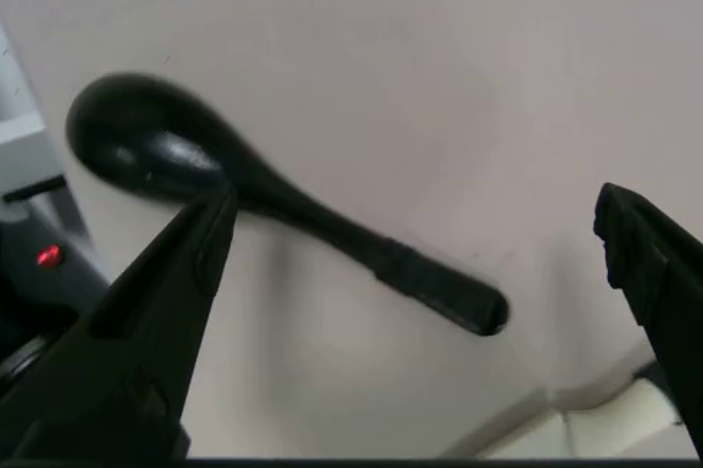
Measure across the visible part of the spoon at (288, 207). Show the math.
True span ≈ 17.1 cm
Opposite edges: (73, 100), (508, 317)
Apparent span = √((508 − 73)² + (317 − 100)²) = 486 px
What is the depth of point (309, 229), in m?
0.155
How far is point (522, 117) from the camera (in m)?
0.201
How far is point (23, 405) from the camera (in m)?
0.062
